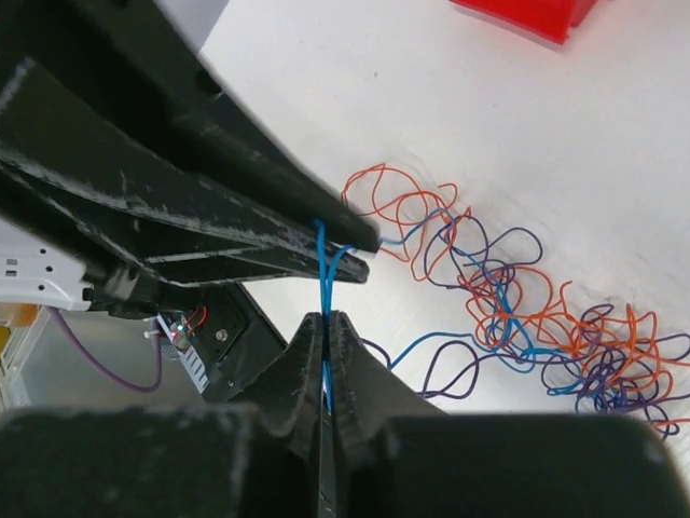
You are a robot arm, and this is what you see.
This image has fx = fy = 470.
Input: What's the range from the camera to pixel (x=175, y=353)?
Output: The camera is 23 inches from pixel (x=175, y=353).
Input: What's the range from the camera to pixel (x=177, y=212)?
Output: The camera is 5 inches from pixel (x=177, y=212).
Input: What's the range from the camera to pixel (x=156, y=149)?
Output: The camera is 6 inches from pixel (x=156, y=149).
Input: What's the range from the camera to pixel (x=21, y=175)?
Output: The camera is 4 inches from pixel (x=21, y=175).
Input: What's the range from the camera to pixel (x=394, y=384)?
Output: The camera is 3 inches from pixel (x=394, y=384).
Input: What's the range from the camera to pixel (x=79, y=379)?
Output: The camera is 28 inches from pixel (x=79, y=379).
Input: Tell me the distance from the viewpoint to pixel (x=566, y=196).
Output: Maybe 15 inches.
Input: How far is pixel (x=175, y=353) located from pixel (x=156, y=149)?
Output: I'd say 19 inches.
